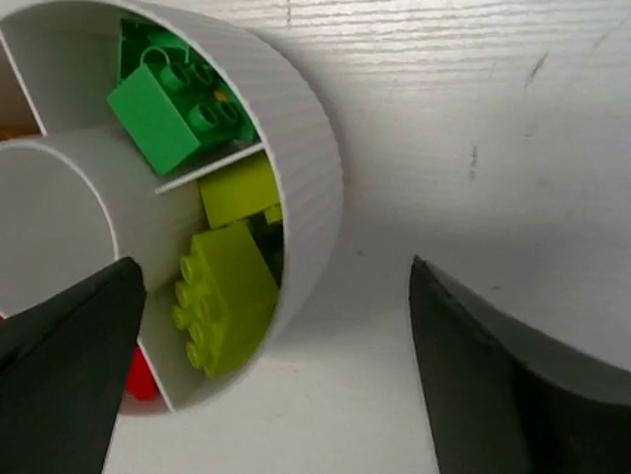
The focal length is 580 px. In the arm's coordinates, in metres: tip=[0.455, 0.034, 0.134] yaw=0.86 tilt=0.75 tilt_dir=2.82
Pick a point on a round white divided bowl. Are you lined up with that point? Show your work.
Round white divided bowl: at (314, 185)
Spot straight below the gripper: (374, 196)
Offset right in the image ≈ -0.007 m
Offset up in the image ≈ 0.015 m
Image right, in the arm's axes = (cos(yaw), sin(yaw)) = (cos(0.86), sin(0.86)) = (0.652, 0.758)
Image up, in the arm's axes = (-sin(yaw), cos(yaw)) = (-0.758, 0.652)
Move = offset right × image right + offset up × image up = -0.007 × (0.652, 0.758) + 0.015 × (-0.758, 0.652) = (-0.016, 0.004) m
New position = tip + move = (0.455, 0.034) + (-0.016, 0.004) = (0.439, 0.038) m
Length of the move = √((-0.016)² + 0.004²) = 0.016 m
Lined up (within 0.02 m)? 0.016 < 0.02, so yes
